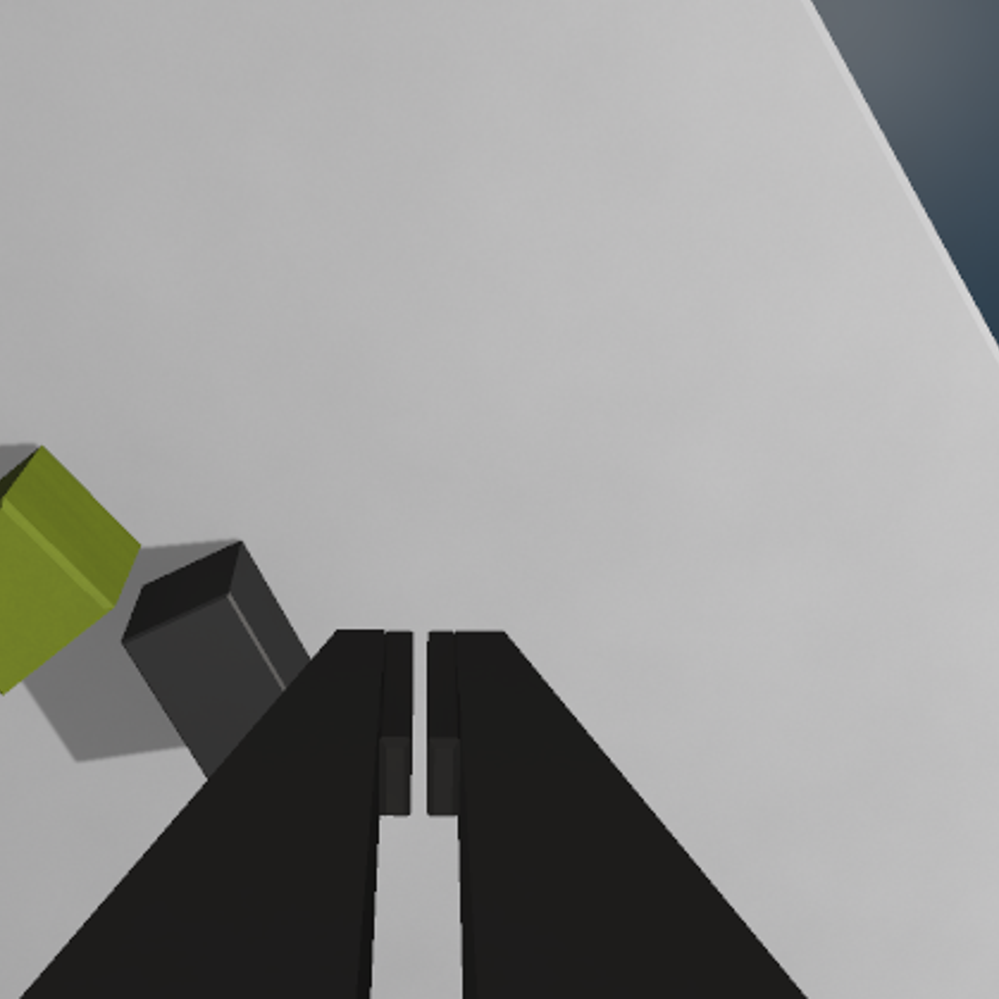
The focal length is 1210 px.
**distance from fingertips to the block near (20, 571)?**
0.115 meters.

**how far left right up down to get on point (935, 265)**
0.089 meters right; 0.005 meters up.

**Distance of the block near (213, 649) from the gripper fingertips?**
0.114 meters.

